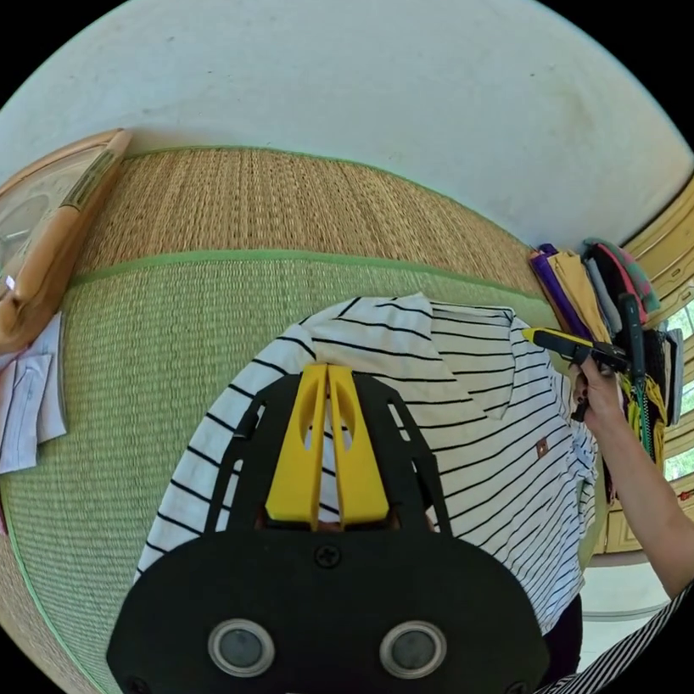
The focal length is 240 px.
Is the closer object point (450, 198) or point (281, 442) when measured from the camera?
point (281, 442)

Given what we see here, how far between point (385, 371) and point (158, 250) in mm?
250

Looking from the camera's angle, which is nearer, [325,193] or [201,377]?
[201,377]

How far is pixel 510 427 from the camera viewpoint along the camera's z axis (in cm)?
26.3

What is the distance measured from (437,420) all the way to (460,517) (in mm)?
105

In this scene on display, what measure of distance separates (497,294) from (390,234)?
234mm

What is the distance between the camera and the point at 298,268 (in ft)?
0.750

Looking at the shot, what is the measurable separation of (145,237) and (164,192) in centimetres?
8.9

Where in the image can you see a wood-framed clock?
[10,259]

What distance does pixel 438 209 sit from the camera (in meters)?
0.437

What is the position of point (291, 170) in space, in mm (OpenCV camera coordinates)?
(-78, -272, 309)

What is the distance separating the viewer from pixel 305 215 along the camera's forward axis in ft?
0.890

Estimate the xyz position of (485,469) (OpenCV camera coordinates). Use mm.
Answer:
(158, 131, 220)

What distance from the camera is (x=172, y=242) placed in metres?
0.190

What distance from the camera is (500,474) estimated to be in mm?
228

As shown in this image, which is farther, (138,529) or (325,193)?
(325,193)

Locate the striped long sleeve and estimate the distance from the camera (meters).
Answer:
(495, 437), 0.244 meters

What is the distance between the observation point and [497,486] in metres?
0.219

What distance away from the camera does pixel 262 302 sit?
20.1 centimetres

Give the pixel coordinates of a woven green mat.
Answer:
[130,369]
